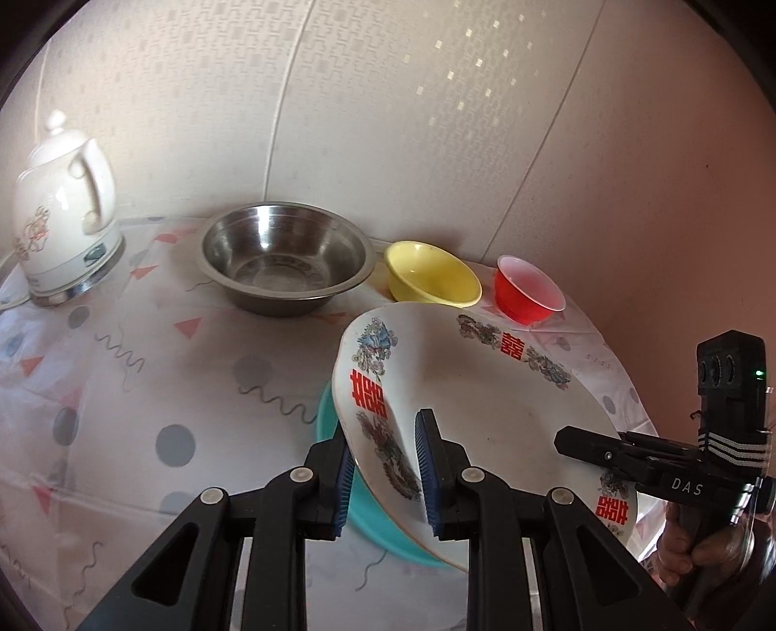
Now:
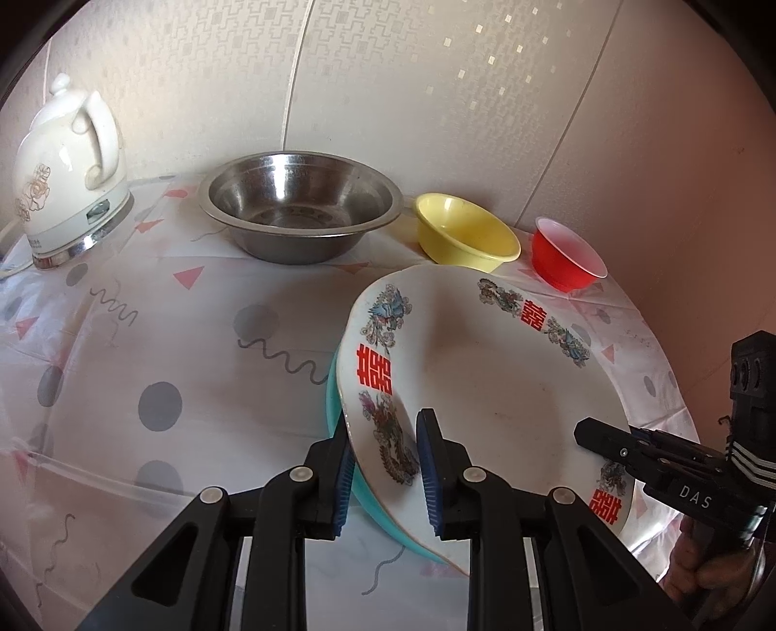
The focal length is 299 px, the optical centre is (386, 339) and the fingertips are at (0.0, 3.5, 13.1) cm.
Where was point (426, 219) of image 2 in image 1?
[395, 271]
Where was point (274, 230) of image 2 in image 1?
[264, 293]
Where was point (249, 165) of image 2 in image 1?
[235, 216]
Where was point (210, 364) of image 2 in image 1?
[216, 408]
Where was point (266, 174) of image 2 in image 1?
[250, 224]
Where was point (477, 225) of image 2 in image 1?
[442, 269]
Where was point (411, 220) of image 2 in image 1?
[383, 265]
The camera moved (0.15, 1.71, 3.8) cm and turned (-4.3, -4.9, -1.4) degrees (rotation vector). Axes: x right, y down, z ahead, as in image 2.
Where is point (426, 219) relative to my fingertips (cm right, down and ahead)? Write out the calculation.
Match in image 1: (395, 271)
Lens distortion: too large to triangulate
Depth ≈ 24.7 cm
Right of the camera ≈ 3.6 cm
Down from the camera ≈ -10.6 cm
Offset = (right, down, depth) - fingertips = (3.6, -10.6, 24.7) - (0.0, 3.5, 13.1) = (3.6, -14.1, 11.6) cm
Is that point where the fingertips would close? no
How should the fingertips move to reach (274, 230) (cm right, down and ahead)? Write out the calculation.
Match in image 1: (264, 293)
Lens distortion: too large to triangulate
Depth ≈ 16.7 cm
Right of the camera ≈ -6.9 cm
Down from the camera ≈ -6.7 cm
Offset = (right, down, depth) - fingertips = (-6.9, -6.7, 16.7) - (0.0, 3.5, 13.1) = (-6.9, -10.2, 3.6) cm
Is that point where the fingertips would close? no
